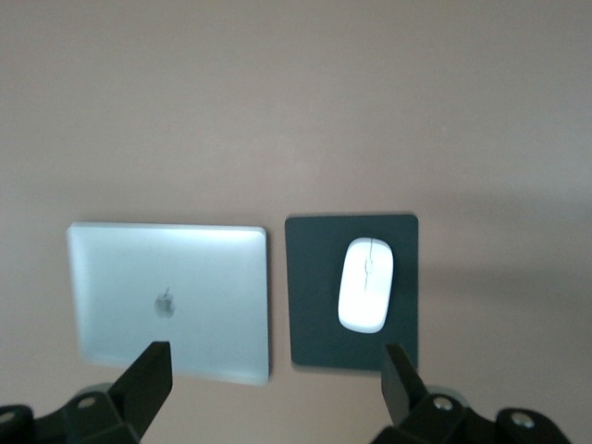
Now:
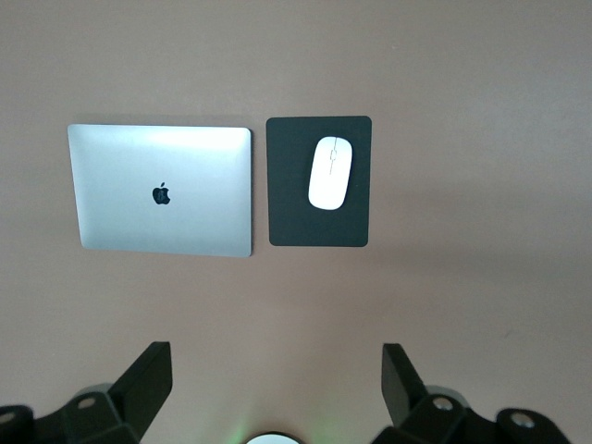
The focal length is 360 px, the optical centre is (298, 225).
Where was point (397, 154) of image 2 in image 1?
[454, 260]
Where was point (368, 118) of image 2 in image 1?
[413, 216]
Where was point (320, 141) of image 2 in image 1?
[352, 243]
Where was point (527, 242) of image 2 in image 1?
out of view
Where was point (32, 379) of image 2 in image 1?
out of view
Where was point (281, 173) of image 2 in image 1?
[305, 282]
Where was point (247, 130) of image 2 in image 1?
[262, 231]
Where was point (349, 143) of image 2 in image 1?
[389, 247]
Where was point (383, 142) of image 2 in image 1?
[434, 245]
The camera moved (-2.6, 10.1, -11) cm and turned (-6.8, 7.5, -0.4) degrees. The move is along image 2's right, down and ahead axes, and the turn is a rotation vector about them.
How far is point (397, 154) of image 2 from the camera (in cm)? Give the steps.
Same point in image 1: (454, 260)
Lens distortion: small
Without the rotation = (454, 260) rotated by (6.8, -7.5, 0.4) degrees = (400, 217)
Shift in y = 217 - 154 = 63 px
Pixels from centre = 217 - 225 = -8 px
Depth = (focal length · move down - pixels from centre · move ahead) / shift = (360 · 10.1 - (-8) · (-11)) / 63 = (3636 - 88) / 63 = 3548 / 63 = 56.3 cm
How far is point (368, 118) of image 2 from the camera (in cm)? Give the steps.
Same point in image 1: (413, 216)
Lens distortion: small
Without the rotation = (413, 216) rotated by (6.8, -7.5, 0.4) degrees = (364, 174)
Shift in y = 174 - 118 = 56 px
Pixels from centre = 174 - 225 = -51 px
Depth = (focal length · move down - pixels from centre · move ahead) / shift = (360 · 10.1 - (-51) · (-11)) / 56 = (3636 - 561) / 56 = 3075 / 56 = 54.9 cm
